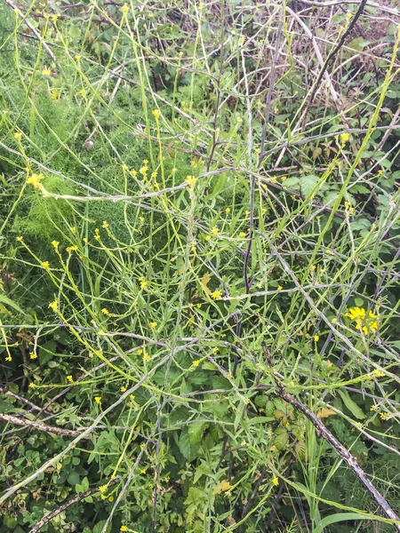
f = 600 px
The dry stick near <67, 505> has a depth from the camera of 116.3 cm.
